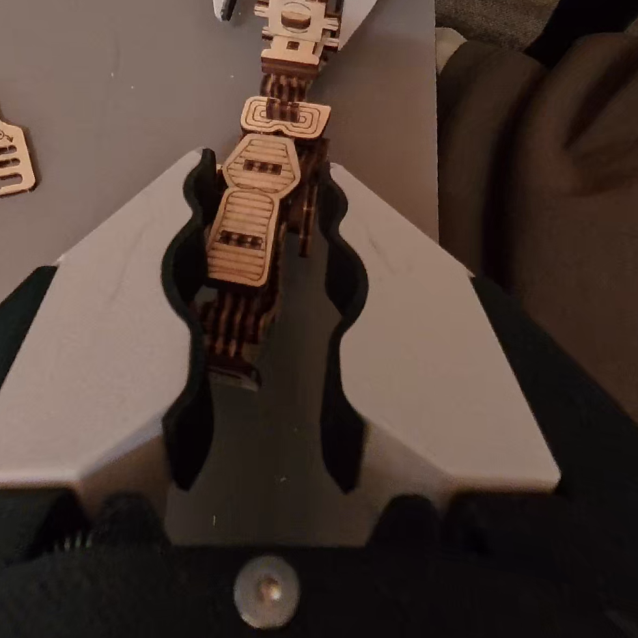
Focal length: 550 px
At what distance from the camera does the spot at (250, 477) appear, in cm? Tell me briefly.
Looking through the camera, the spot at (250, 477) is about 15.9 cm away.
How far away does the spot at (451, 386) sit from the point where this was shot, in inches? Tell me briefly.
The spot at (451, 386) sits 3.1 in from the camera.
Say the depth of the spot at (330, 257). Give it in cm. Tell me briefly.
In this image, the depth of the spot at (330, 257) is roughly 11.4 cm.
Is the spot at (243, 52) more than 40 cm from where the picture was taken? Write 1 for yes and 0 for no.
0
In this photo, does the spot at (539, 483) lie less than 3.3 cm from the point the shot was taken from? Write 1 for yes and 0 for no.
0
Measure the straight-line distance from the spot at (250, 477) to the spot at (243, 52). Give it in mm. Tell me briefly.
The distance of the spot at (250, 477) from the spot at (243, 52) is about 146 mm.
